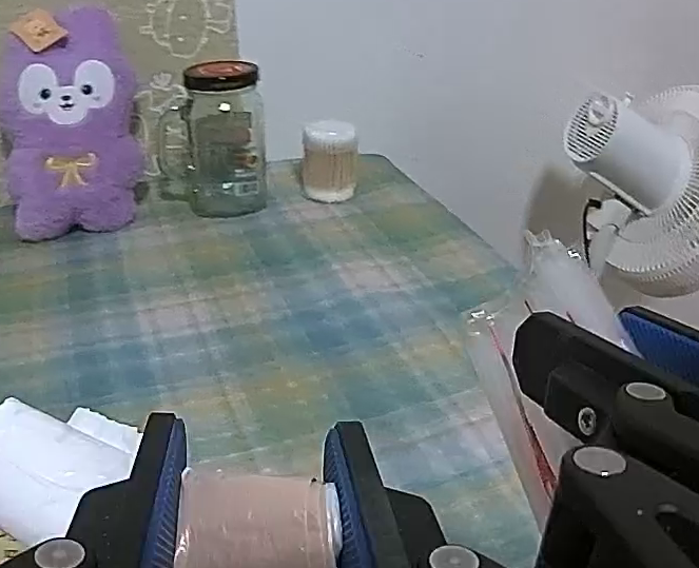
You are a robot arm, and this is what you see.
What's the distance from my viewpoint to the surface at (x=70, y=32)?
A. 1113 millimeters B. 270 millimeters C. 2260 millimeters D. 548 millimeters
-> D
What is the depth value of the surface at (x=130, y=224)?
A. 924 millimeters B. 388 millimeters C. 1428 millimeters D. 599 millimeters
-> D
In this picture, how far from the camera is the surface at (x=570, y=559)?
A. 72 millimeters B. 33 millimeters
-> A
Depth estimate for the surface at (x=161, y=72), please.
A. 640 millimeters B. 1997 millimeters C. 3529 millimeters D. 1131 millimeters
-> A
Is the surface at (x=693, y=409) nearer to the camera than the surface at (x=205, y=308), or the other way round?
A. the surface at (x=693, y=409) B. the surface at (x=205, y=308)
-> A
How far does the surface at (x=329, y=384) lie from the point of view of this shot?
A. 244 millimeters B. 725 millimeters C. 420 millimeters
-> C
